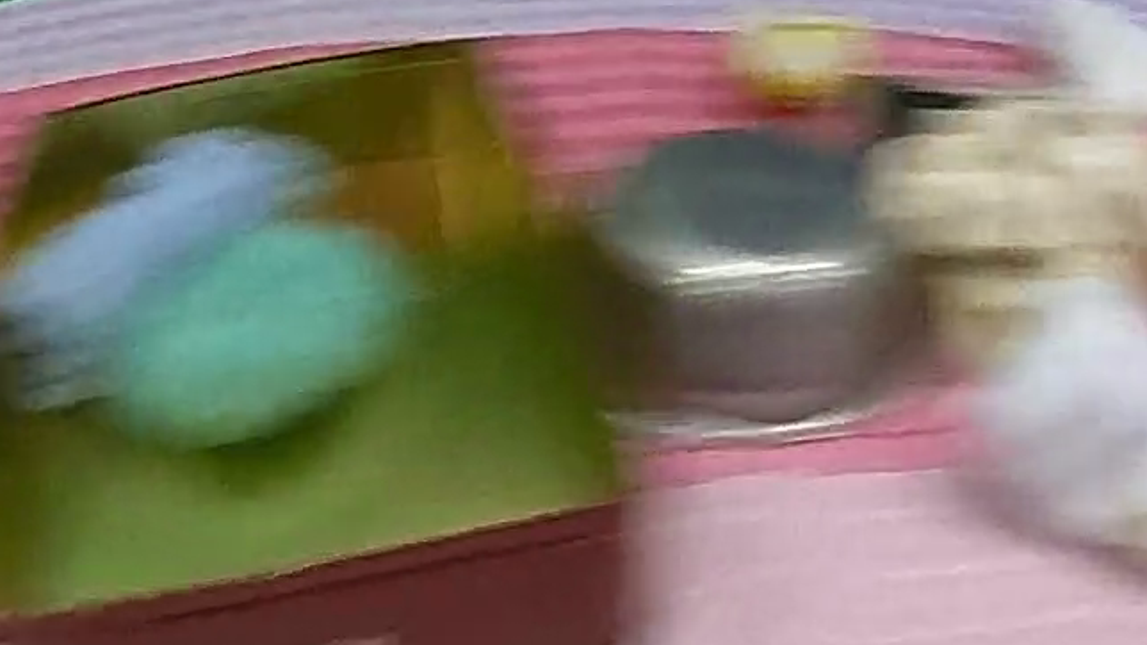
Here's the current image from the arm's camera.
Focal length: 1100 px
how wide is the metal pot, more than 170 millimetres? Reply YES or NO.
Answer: NO
